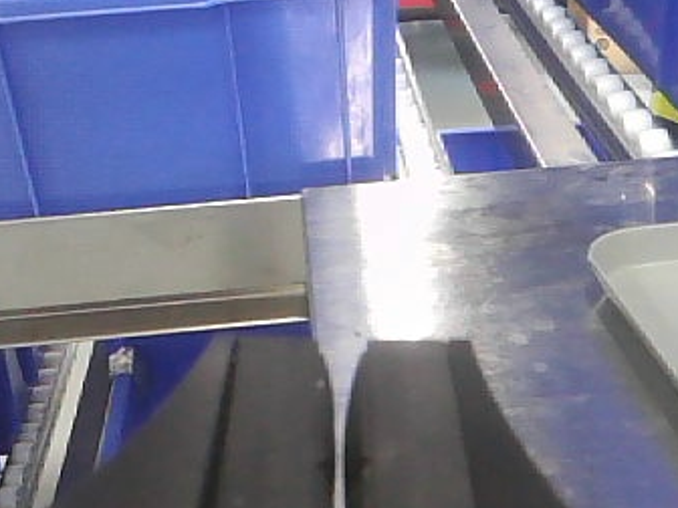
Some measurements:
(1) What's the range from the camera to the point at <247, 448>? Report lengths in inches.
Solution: 3.9 inches
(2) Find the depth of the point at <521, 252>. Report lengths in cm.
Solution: 51.0 centimeters
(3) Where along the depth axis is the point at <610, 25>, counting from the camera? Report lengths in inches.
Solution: 34.9 inches
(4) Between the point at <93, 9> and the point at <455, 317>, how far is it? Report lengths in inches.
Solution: 10.6 inches
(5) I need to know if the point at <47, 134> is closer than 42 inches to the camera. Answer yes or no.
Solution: yes
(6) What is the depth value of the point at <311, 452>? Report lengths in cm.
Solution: 9.8 centimeters
